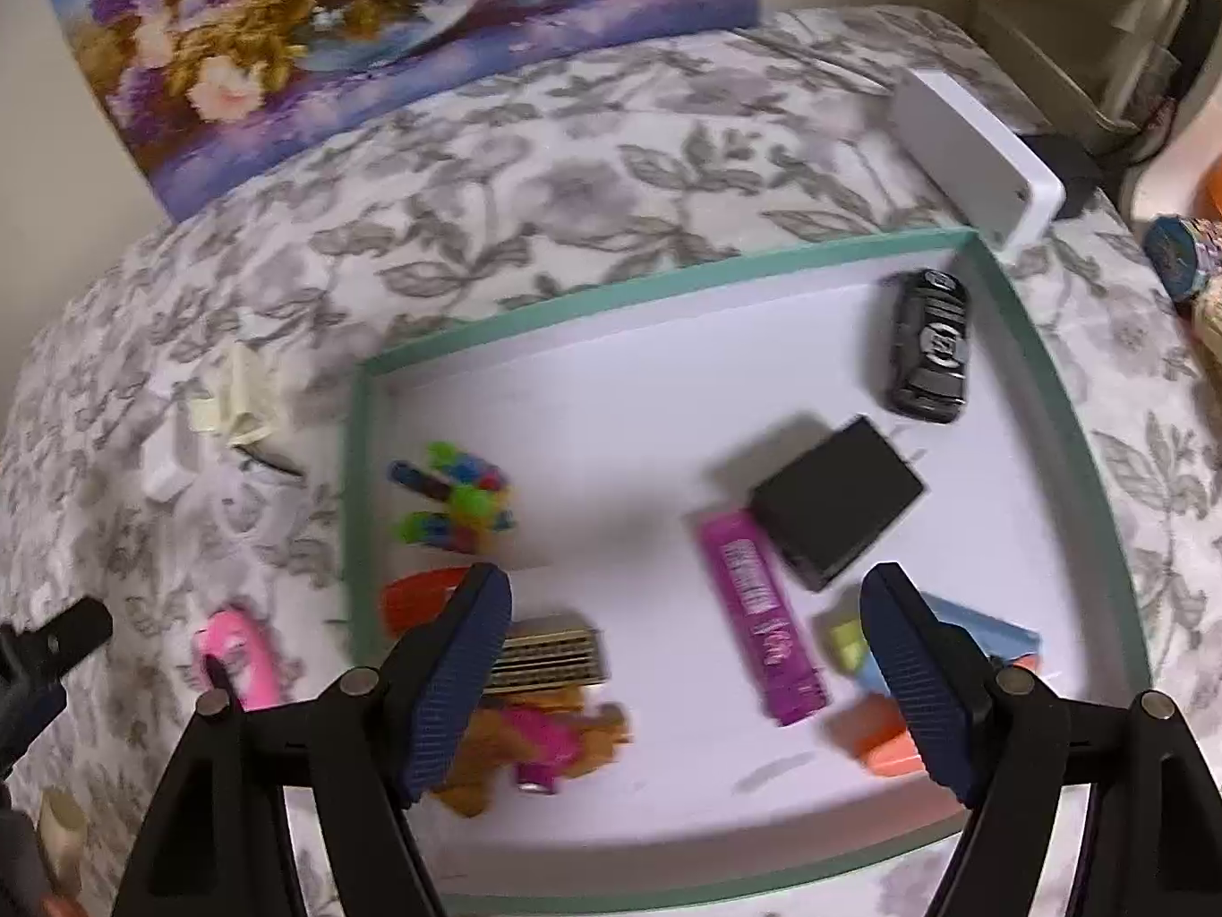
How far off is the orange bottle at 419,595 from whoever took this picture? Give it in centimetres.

18.1

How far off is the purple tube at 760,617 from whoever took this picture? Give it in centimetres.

17.9

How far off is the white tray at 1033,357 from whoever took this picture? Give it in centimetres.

19.9

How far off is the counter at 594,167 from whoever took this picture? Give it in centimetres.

28.7

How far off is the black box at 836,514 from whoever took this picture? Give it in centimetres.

17.4

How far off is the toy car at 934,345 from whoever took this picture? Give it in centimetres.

19.5

